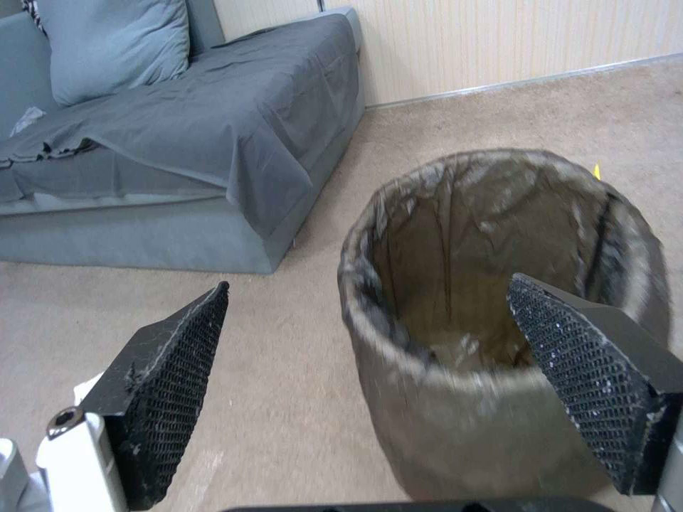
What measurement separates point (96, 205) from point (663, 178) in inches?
51.71

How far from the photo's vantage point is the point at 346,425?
0.556m

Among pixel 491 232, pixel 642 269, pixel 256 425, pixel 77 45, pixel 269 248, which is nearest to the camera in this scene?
pixel 642 269

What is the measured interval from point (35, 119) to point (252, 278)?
3.615 feet

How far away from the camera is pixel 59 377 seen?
796 mm

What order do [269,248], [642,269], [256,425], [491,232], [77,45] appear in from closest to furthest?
1. [642,269]
2. [491,232]
3. [256,425]
4. [269,248]
5. [77,45]

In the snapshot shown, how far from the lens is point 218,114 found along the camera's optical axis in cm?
68.4

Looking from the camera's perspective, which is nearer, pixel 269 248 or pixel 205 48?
pixel 269 248

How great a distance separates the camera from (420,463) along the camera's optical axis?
27.9 centimetres

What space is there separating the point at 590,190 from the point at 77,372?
3.241ft

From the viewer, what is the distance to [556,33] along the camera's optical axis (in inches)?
41.85

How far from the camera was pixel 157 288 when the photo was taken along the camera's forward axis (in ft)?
3.076

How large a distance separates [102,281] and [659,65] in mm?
1704

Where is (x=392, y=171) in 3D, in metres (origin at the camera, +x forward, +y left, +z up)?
(1.018, -0.153, 0.193)

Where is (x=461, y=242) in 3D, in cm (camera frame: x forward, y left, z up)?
(46.6, -16.3, 1.7)

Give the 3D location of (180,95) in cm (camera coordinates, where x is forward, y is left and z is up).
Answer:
(88.8, 41.0, 31.4)

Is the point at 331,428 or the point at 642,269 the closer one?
the point at 642,269

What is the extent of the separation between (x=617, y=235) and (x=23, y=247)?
1623 mm

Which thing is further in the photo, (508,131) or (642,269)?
(508,131)

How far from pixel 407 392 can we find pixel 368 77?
1203 mm

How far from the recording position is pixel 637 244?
10.30 inches

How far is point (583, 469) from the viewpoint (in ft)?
0.838

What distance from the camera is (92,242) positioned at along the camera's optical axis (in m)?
1.054
